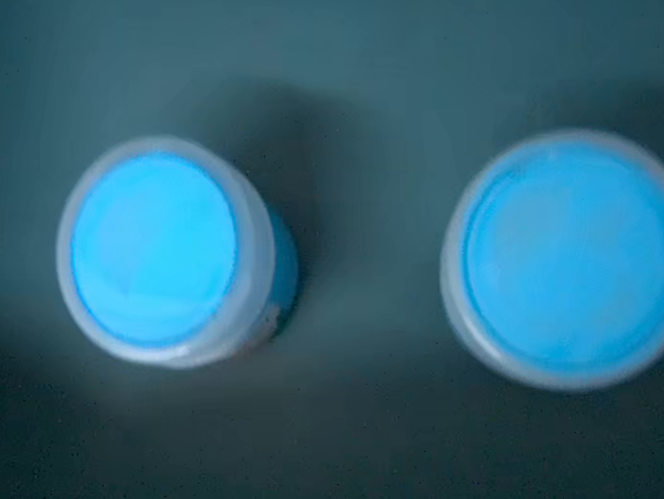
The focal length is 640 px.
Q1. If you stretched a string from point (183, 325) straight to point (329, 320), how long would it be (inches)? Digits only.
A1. 1.4

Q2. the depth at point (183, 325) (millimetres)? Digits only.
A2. 98

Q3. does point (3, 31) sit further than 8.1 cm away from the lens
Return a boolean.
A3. true

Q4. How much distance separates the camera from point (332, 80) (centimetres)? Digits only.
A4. 13.3

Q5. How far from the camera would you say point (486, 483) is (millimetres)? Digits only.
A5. 117

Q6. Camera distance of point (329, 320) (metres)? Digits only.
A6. 0.126

